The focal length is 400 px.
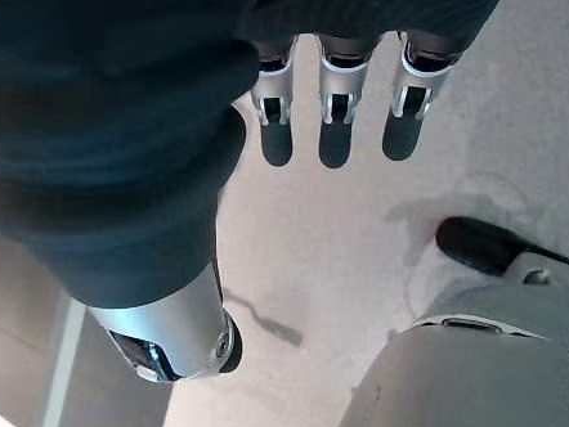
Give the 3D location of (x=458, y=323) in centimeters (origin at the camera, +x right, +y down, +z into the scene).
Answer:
(8.3, 5.2, 18.8)

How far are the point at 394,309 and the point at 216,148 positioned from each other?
2.096 feet

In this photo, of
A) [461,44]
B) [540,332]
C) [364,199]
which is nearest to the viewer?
[461,44]

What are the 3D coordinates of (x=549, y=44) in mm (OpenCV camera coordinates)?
(382, -243, 602)

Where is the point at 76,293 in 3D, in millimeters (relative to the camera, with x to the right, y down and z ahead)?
(-47, 18, 92)

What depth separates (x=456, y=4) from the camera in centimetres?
8.3

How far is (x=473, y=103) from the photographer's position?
0.637m

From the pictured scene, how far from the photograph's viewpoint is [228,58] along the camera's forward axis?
0.069 m

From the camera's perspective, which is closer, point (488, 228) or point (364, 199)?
point (488, 228)

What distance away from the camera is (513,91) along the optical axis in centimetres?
61.7

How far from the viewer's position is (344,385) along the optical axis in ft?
2.263

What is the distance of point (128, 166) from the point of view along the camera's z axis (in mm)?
67

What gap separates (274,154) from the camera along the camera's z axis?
206 millimetres

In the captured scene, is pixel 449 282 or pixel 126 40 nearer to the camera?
pixel 126 40

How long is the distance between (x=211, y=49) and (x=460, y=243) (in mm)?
615

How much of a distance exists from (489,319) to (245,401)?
68.9 centimetres

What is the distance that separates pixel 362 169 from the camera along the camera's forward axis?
695 millimetres

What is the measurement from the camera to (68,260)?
0.259 feet

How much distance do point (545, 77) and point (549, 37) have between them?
2.23 inches

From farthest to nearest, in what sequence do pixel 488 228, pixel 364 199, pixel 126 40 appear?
pixel 364 199
pixel 488 228
pixel 126 40

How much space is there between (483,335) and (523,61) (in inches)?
23.02

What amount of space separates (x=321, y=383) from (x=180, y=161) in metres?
0.713
